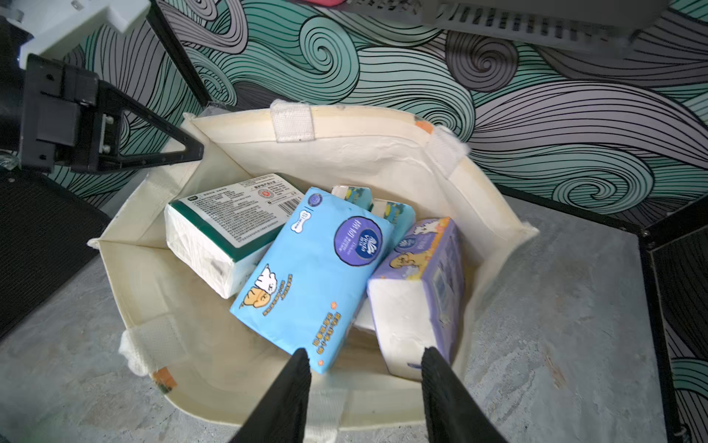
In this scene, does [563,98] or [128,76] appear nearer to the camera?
[563,98]

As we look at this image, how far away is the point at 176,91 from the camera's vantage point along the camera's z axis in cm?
70.4

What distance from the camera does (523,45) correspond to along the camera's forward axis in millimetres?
395

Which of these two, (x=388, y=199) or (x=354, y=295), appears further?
(x=388, y=199)

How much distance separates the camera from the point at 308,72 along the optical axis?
587mm

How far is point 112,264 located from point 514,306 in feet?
1.829

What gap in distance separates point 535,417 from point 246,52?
0.880 m

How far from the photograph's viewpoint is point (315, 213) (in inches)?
9.78

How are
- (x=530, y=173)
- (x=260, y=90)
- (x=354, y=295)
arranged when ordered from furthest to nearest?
1. (x=260, y=90)
2. (x=530, y=173)
3. (x=354, y=295)

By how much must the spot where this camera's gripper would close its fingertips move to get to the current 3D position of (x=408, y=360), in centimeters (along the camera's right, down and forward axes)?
(3.7, 5.2, 9.9)

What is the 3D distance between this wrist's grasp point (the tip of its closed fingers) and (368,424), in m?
0.102

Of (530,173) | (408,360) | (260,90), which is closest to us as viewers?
(408,360)

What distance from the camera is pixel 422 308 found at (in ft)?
0.600

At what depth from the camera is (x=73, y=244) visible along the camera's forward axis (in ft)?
1.520

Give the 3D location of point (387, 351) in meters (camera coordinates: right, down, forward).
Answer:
(0.022, 0.100, 0.202)

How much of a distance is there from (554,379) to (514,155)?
392 millimetres

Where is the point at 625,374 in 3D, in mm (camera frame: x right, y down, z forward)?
(423, 232, 396)

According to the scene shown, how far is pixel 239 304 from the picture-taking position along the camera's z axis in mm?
224

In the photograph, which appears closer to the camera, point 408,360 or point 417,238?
point 408,360

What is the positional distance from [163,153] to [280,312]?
0.174 m

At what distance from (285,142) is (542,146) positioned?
1.659 ft

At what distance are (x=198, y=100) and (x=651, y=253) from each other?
1.186 metres

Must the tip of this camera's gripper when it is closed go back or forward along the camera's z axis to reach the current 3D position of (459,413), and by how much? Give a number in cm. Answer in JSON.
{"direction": "back", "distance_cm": 3.2}

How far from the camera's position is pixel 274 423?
0.063m

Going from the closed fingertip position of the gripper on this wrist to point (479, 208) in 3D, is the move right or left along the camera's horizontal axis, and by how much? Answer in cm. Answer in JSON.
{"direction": "right", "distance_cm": 9.8}

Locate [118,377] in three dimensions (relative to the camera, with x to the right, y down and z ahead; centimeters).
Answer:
(-39.3, 23.9, 40.3)

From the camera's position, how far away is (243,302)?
0.734 ft
